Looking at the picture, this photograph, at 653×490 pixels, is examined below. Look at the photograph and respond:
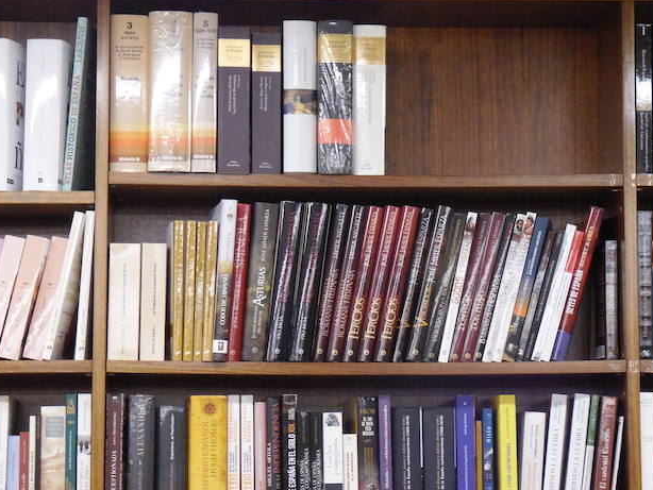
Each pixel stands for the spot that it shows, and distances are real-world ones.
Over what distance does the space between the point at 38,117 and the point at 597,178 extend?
1.16 m

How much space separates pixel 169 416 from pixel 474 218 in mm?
744

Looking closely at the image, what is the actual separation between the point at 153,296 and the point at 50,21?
0.72 metres

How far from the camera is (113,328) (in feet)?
7.52

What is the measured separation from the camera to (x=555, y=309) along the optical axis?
235 centimetres

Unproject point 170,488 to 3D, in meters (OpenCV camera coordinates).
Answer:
(-0.31, 0.48, 2.26)

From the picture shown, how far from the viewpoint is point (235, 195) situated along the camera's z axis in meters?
2.46

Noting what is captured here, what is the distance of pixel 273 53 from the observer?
2.35 meters

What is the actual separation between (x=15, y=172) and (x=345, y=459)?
0.90 meters

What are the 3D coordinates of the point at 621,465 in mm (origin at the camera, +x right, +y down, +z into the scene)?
(609, 455, 2316)

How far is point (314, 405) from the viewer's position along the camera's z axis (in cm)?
253

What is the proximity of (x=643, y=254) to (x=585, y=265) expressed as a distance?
121 mm

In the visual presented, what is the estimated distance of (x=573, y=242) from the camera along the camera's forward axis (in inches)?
92.8

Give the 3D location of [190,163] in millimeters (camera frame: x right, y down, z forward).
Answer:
(-277, -167, 2326)

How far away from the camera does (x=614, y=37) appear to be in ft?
7.99

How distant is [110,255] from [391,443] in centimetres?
69

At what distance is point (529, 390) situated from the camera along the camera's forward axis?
2.54 meters

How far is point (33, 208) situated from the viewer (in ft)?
7.86
